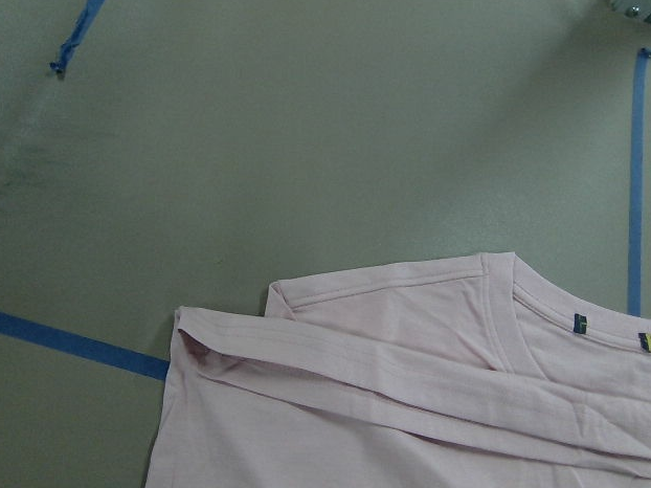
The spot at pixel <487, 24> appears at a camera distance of 38.1 centimetres.
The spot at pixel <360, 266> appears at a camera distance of 29.6 centimetres.
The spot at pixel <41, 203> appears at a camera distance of 27.1 centimetres.
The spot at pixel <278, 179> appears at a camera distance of 30.3 centimetres.
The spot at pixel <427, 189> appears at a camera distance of 32.2 centimetres.
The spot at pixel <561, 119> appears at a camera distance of 36.4 centimetres.
